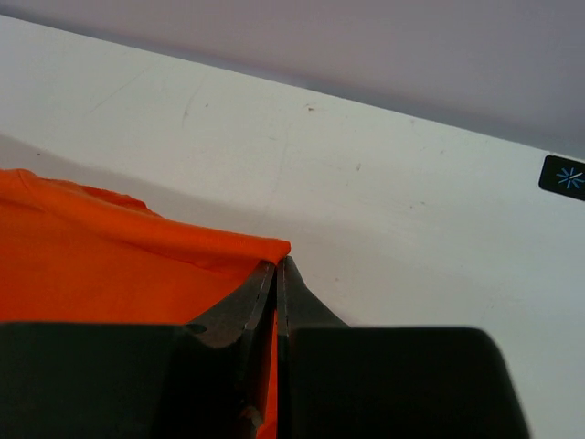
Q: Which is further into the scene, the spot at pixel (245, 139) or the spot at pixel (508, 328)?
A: the spot at pixel (245, 139)
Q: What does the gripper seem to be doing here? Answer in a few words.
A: Picking up orange cloth
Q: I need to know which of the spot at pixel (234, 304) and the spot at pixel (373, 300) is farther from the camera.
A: the spot at pixel (373, 300)
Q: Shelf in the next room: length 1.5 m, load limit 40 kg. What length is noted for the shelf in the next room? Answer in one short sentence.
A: The shelf's length is noted as 1.5 m.
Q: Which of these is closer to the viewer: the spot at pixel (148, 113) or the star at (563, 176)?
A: the star at (563, 176)
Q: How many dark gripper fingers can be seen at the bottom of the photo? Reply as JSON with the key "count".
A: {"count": 2}
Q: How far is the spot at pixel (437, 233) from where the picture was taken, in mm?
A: 286 mm
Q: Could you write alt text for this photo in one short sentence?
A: A dark gripper pinches a bright orange cloth above a white surface.
